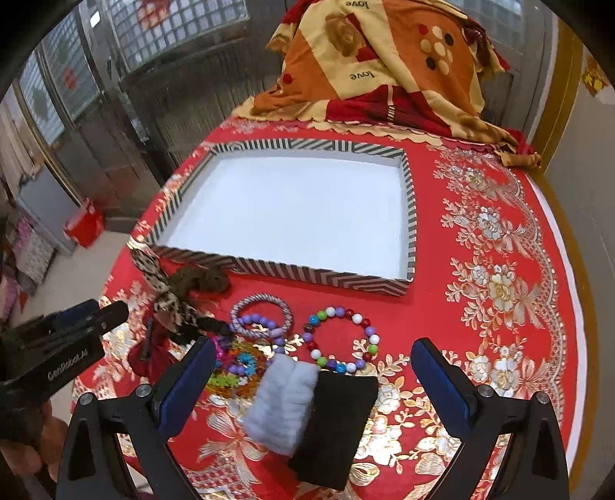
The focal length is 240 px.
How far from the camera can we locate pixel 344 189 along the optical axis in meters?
0.313

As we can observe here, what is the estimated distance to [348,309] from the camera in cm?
22.7

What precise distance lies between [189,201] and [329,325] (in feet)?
0.949

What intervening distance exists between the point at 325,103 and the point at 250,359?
0.504 metres

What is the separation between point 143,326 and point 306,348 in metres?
0.210

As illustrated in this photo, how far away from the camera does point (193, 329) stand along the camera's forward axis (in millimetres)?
222

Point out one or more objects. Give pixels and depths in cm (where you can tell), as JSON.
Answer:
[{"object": "bead bracelet", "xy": [340, 339]}, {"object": "tray", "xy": [296, 215], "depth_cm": 29.7}, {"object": "cloth", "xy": [499, 292], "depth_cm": 22.1}, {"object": "blanket", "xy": [388, 65]}]

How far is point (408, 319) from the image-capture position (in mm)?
222

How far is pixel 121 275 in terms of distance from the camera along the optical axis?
0.915 feet

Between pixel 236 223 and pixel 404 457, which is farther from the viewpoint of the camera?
pixel 236 223

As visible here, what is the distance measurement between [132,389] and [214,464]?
5.38 inches

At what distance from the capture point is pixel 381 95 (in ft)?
1.354

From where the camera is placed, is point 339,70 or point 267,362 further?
point 339,70

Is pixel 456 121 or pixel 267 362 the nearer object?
pixel 267 362

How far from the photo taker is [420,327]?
216 mm

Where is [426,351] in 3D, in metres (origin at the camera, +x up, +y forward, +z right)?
(-0.035, 0.093, 0.052)

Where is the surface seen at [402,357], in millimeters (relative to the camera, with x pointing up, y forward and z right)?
(-81, 205, 88)

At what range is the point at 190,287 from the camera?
22.9 cm
